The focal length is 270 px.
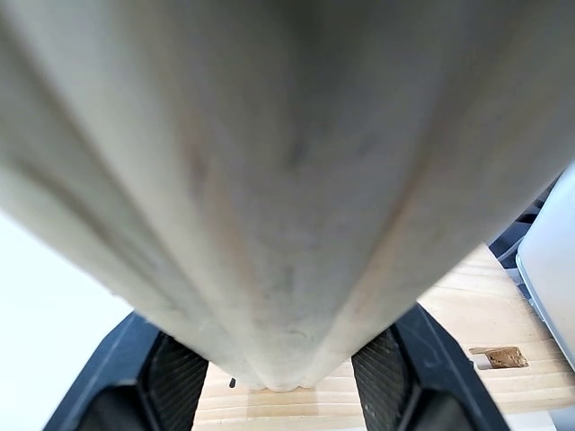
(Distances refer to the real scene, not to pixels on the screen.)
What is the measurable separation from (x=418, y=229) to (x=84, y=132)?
0.04m

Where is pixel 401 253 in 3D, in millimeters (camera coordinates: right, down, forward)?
(18, 3, 43)

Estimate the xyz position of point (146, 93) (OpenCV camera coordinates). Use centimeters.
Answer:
(-1.5, -1.5, 2.9)

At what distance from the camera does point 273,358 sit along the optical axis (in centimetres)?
6.9

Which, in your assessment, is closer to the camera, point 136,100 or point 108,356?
point 136,100

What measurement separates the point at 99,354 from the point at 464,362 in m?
0.08

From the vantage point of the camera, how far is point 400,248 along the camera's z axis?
0.140 feet

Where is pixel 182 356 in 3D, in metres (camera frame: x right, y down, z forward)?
(-0.025, 0.030, 0.067)

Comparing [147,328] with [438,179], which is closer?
[438,179]

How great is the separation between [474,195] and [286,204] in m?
0.03

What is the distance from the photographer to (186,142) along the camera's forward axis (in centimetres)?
3.1

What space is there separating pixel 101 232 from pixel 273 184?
2.7 centimetres

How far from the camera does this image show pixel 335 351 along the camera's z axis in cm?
7.0

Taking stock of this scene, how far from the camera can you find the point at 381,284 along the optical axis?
49mm

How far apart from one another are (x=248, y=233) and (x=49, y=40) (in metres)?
0.03

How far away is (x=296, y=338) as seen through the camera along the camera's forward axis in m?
0.06

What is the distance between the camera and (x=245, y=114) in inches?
1.17

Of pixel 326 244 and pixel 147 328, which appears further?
pixel 147 328

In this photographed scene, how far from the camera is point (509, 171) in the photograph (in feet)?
0.12

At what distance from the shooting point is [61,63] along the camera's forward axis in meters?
0.03

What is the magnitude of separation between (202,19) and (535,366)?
0.725 ft
